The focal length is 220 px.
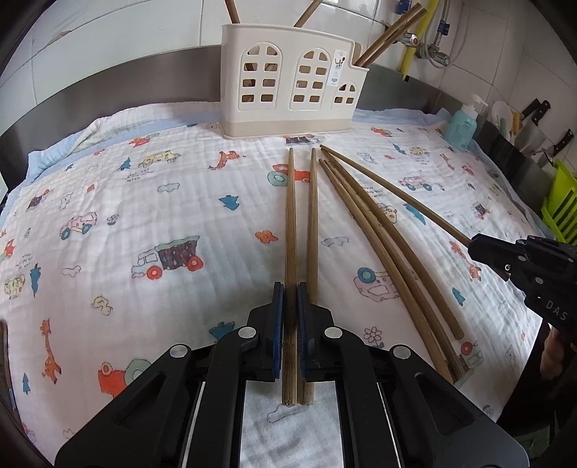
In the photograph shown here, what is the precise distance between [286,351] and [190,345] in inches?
2.10

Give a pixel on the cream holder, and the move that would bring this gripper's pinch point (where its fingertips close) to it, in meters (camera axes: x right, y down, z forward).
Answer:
(292,83), offset (0.001, -0.206, 0.082)

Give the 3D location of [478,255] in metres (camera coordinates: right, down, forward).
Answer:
(0.147, 0.018, 0.128)

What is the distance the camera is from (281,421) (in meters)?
0.083

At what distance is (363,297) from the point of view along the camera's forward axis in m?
0.137

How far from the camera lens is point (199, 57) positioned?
23.5 centimetres

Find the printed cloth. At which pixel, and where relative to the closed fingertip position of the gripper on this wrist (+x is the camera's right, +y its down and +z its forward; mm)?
(144, 201), offset (-128, -62, 32)

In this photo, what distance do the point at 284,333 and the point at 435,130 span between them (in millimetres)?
623

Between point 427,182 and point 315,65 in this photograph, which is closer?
point 315,65

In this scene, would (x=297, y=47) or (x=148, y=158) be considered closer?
(x=297, y=47)

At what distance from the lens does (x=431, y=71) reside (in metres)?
0.405

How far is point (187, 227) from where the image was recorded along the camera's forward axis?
0.152 m

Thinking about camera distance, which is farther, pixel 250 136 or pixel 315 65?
pixel 250 136

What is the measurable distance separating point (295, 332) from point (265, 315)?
0.028 m

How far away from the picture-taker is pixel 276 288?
11.5cm

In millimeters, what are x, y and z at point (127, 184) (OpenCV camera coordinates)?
(-161, -47, 173)

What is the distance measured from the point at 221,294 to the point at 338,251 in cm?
8.6

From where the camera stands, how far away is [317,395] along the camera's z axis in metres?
0.095

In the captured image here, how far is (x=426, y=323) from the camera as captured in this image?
12.4 centimetres
